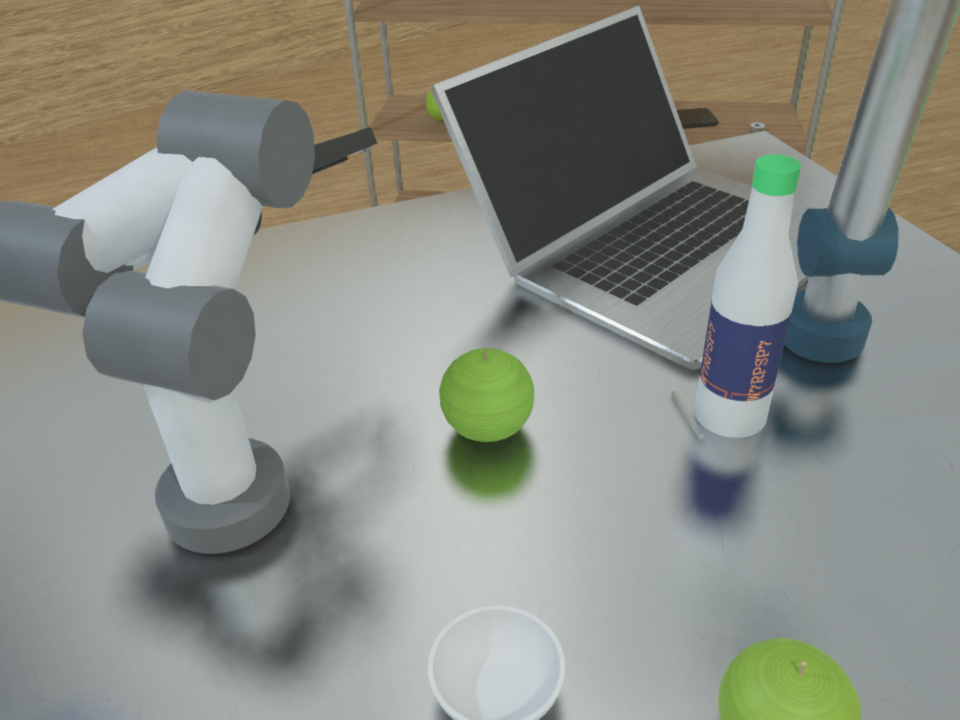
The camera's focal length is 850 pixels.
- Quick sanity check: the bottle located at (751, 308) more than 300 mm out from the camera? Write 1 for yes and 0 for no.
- 1
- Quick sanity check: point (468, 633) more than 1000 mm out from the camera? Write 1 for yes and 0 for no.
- 0
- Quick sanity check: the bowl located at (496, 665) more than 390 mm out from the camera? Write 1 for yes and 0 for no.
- 1
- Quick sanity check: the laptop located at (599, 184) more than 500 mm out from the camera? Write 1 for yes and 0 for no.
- 1
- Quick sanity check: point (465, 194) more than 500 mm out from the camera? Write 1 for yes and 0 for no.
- 1
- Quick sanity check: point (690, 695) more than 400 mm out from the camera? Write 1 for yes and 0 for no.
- 1
